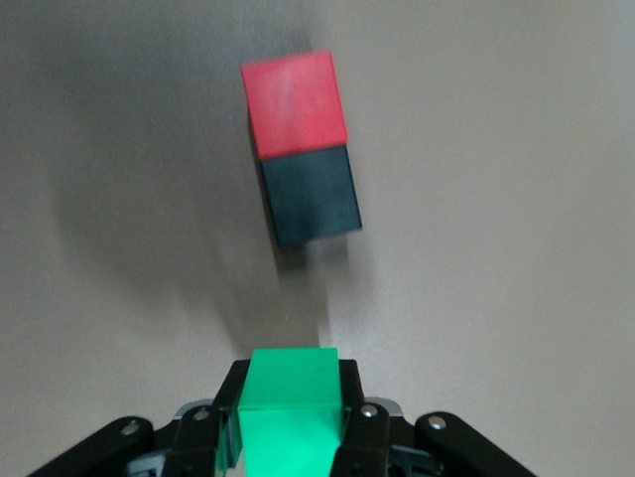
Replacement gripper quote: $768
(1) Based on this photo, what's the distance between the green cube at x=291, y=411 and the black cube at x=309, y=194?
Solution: 0.076 meters
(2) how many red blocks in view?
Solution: one
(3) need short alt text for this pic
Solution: Gripper holding a green cube near red and dark cubes
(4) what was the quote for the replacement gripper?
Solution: $768
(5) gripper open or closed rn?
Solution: closed on a block
